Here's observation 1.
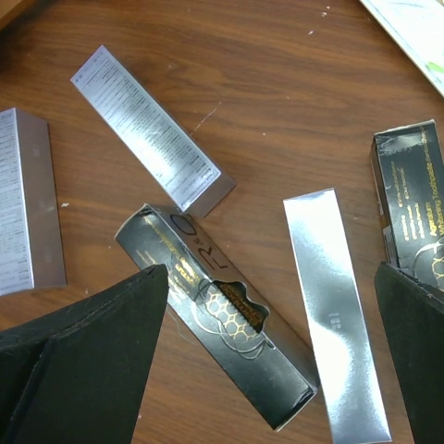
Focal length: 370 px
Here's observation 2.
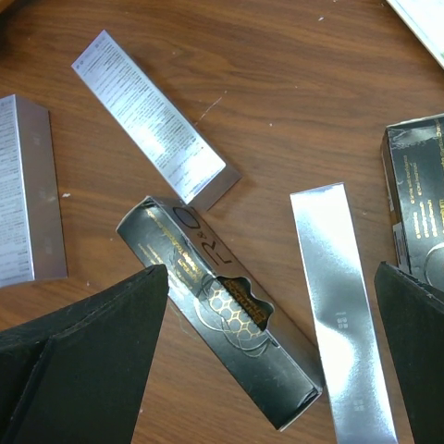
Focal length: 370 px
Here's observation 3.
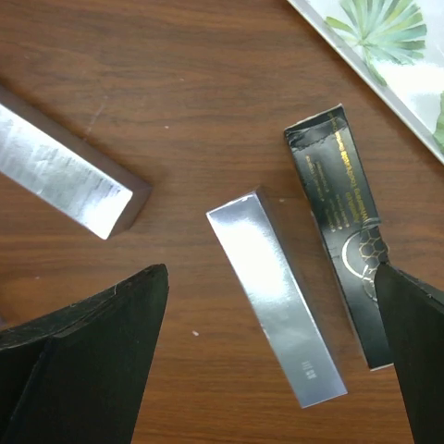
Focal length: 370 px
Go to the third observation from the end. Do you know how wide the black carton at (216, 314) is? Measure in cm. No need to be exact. 6 cm
